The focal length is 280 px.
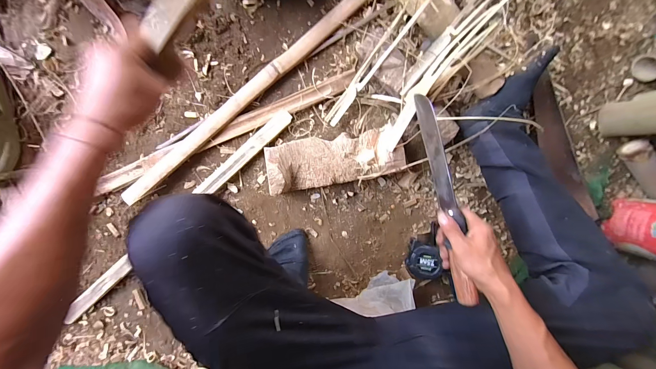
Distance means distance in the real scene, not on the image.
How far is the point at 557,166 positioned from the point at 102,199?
3.338 feet

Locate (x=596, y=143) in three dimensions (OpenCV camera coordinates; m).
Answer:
(0.640, -0.097, 0.666)

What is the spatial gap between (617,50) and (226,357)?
3.212 feet

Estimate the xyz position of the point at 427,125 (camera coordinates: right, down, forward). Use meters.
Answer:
(0.167, -0.100, 0.472)

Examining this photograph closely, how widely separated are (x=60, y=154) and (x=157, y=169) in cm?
35.3

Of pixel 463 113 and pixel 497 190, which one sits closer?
pixel 497 190

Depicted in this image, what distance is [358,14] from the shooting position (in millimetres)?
604

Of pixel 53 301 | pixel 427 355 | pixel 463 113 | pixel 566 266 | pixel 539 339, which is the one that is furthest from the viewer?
pixel 463 113

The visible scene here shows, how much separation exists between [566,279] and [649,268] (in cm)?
40.0

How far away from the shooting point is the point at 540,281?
0.472 metres

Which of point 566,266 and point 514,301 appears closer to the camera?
point 514,301

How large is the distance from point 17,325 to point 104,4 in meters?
0.586

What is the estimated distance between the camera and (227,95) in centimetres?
59.9

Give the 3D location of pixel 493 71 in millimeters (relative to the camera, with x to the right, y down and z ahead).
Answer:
(340, -232, 575)

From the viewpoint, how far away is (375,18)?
60.9 cm

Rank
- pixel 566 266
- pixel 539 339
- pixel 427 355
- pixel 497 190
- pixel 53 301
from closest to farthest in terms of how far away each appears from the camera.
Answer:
1. pixel 53 301
2. pixel 539 339
3. pixel 427 355
4. pixel 566 266
5. pixel 497 190

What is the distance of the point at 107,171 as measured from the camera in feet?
1.938

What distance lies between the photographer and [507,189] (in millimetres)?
542

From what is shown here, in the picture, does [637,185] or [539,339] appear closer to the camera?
[539,339]

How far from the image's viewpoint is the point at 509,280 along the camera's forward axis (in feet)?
1.213

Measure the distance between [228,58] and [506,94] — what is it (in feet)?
1.910

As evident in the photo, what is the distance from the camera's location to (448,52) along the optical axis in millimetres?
543

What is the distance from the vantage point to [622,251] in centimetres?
66.4
